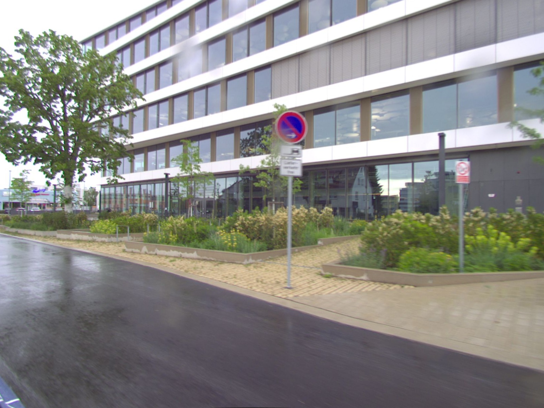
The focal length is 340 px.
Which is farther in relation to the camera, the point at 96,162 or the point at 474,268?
the point at 96,162

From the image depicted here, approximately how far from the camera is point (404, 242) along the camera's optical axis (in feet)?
27.5

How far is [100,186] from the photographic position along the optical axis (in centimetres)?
4904

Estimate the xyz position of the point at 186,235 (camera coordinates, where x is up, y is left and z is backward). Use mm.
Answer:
(-1162, 3223, -12595)

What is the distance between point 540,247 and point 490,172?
14345mm

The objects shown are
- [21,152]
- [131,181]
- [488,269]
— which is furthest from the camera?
[131,181]

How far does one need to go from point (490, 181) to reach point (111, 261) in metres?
21.1

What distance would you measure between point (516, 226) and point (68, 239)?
19695mm

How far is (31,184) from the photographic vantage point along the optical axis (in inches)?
1537

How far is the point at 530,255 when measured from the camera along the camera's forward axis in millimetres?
8019

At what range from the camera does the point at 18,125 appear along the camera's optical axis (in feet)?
77.2

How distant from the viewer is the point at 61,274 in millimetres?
24532

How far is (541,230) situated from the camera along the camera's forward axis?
866cm

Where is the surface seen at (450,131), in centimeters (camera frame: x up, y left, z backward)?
(420, -1062, -2086)

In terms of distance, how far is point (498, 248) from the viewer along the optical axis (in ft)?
26.9

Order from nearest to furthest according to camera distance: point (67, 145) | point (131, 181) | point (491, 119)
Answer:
1. point (491, 119)
2. point (67, 145)
3. point (131, 181)

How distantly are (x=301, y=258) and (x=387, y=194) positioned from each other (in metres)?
2.97

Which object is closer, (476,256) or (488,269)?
(488,269)

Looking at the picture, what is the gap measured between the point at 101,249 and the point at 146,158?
31.1 meters

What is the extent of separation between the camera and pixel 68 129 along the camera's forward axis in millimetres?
21544

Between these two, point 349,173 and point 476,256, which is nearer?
point 349,173

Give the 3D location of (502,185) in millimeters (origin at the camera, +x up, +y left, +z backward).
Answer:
(1056, -13440, -20582)

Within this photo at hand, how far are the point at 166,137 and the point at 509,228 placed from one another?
33.4 meters
